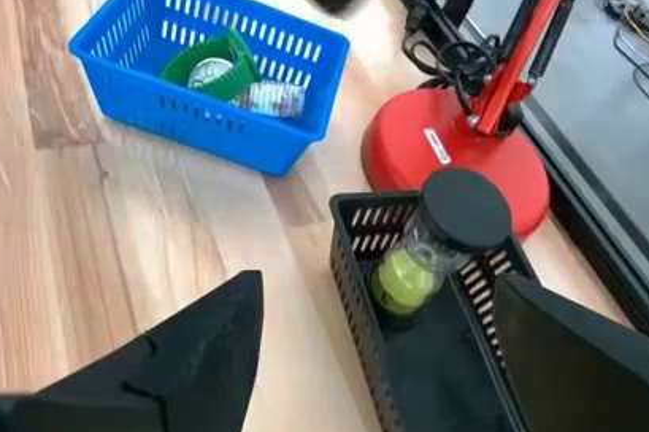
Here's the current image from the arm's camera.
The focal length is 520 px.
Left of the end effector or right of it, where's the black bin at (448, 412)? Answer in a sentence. The black bin lies to the gripper's right.
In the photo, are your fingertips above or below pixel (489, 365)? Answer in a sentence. In the photo, the fingertips are above pixel (489, 365).
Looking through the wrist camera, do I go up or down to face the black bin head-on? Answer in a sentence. In the wrist camera frame, the gripper points at the black bin by going down.
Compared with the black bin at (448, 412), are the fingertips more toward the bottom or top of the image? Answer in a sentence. The fingertips are closer to the top edge than the black bin at (448, 412).
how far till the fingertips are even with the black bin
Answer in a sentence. Looking down the gripper's axis, the fingertips are behind the black bin by 133 mm.
